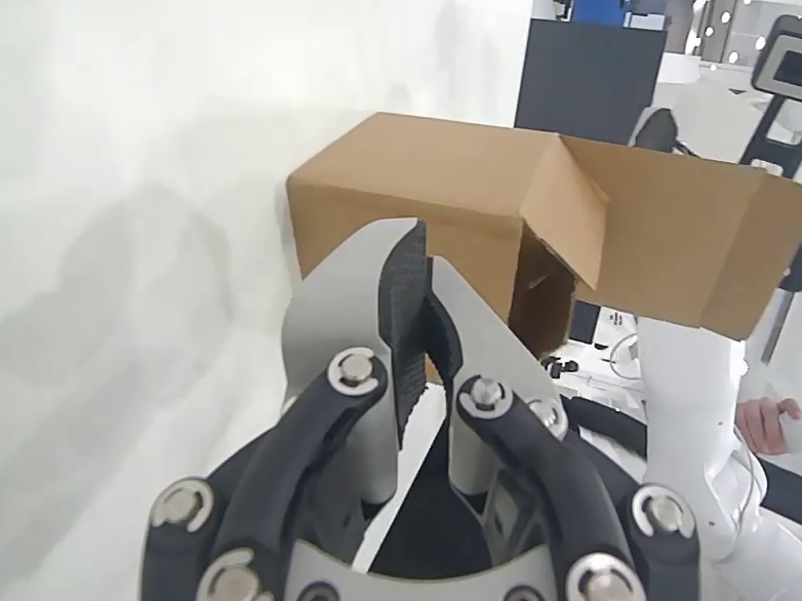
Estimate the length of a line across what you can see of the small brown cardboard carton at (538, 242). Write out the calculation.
Real span ≈ 18.8 cm
Edge pixels: (289, 200), (776, 283)
Apparent span = sqrt((776 - 289)^2 + (283 - 200)^2) = 494 px
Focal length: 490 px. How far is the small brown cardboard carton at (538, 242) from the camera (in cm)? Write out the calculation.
Depth = focal length * real span / apparent span = 490 * 18.8 / 494 = 18.6 cm
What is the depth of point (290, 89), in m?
0.158
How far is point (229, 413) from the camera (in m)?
0.159
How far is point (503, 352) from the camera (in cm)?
9.8
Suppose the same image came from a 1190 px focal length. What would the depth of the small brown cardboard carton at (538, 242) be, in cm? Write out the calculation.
Depth = focal length * real span / apparent span = 1190 * 18.8 / 494 = 45.3 cm
